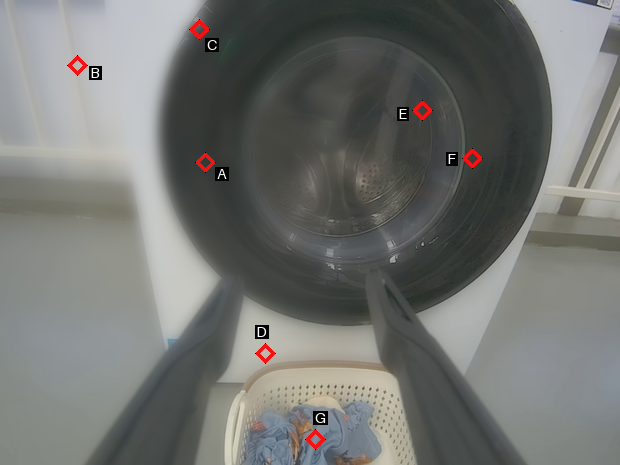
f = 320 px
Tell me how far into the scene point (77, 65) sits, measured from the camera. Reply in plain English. Point (77, 65) has a depth from the camera of 97cm.
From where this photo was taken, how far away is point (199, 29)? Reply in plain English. The depth of point (199, 29) is 32cm.
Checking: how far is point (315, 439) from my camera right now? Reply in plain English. The range from the camera to point (315, 439) is 43cm.
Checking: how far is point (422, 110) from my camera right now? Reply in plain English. Measured from the camera, point (422, 110) is 40cm away.
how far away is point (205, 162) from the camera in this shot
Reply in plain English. Point (205, 162) appears at a camera distance of 39cm.
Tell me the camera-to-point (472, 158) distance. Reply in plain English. Along the camera's viewing axis, point (472, 158) is 39cm out.
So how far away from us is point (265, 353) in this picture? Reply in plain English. Point (265, 353) is at a depth of 56cm.
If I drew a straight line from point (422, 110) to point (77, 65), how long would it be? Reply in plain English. In the real scene, point (422, 110) and point (77, 65) are separated by 109cm, point to point.
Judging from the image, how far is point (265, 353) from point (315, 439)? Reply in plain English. Straight-line distance, point (265, 353) to point (315, 439): 17cm.
